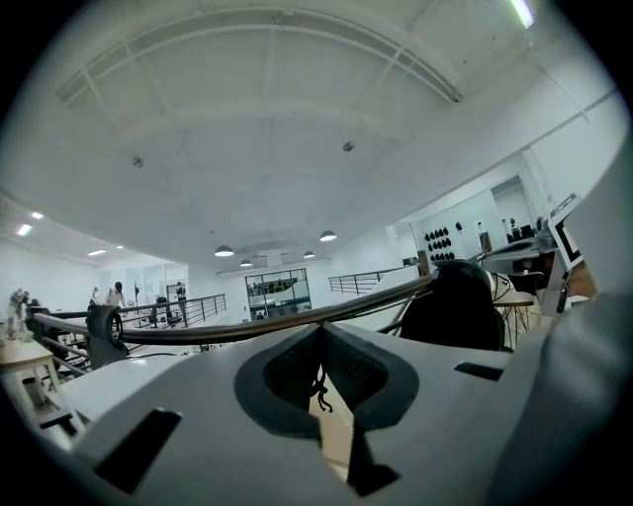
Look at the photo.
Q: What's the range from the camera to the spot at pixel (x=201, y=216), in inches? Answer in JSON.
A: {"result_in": 130.9}
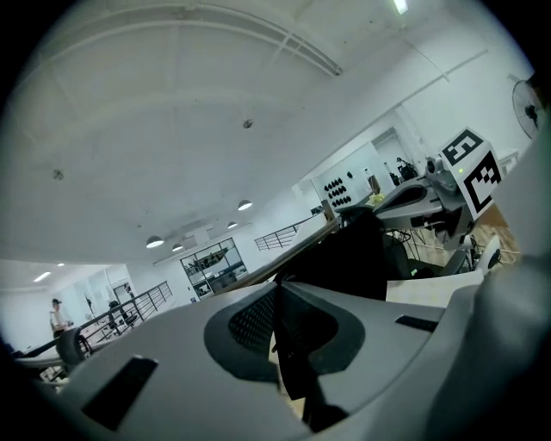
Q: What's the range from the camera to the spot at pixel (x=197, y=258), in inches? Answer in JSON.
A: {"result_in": 243.3}
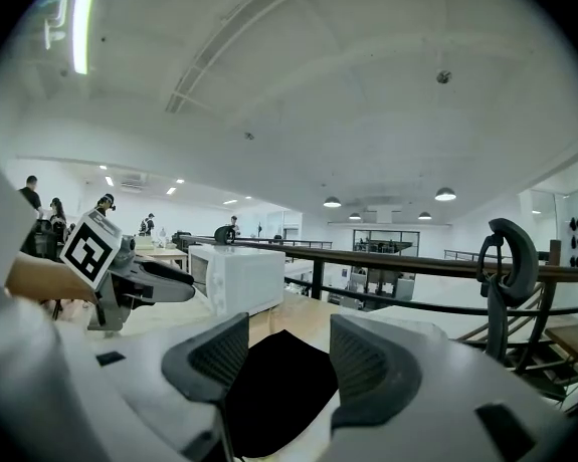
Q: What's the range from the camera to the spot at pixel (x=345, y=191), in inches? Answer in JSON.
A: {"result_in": 209.4}
